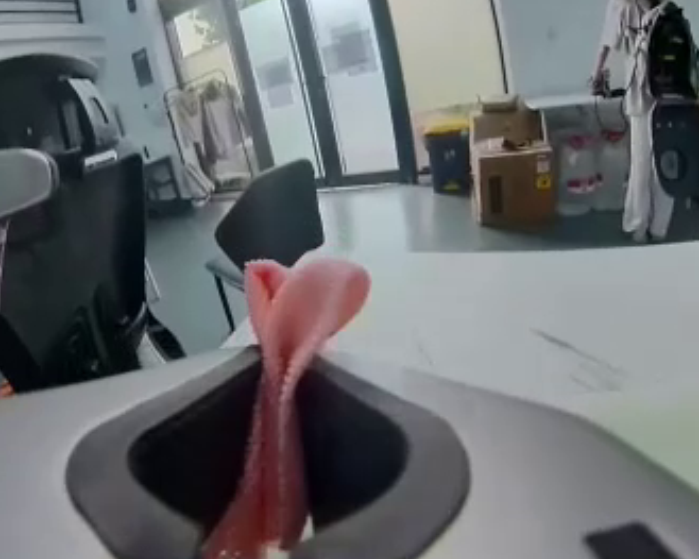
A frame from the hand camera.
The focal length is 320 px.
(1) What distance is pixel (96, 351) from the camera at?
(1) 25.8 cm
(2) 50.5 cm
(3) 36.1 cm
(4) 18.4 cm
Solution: 2
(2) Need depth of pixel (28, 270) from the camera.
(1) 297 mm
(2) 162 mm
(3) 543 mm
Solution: 1
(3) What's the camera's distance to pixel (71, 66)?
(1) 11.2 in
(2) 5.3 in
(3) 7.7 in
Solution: 1
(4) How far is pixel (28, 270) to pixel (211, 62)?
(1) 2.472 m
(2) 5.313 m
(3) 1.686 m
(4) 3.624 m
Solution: 4
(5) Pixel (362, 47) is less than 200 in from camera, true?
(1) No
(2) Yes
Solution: 2
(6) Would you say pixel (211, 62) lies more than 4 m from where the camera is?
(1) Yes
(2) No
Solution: 2
